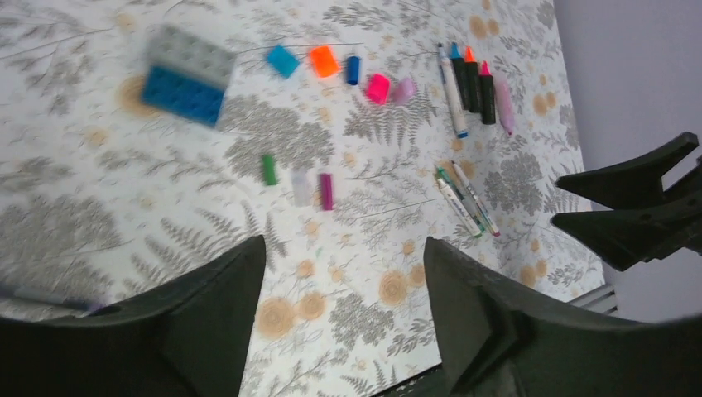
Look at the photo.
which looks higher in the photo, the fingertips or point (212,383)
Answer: the fingertips
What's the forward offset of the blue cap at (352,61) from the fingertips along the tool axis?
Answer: approximately 316 mm
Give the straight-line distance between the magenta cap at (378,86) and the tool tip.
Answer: approximately 329 mm
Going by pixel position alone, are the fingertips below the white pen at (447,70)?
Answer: yes
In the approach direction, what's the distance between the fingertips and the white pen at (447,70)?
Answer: approximately 382 mm
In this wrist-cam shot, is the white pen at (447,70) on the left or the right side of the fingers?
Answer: right
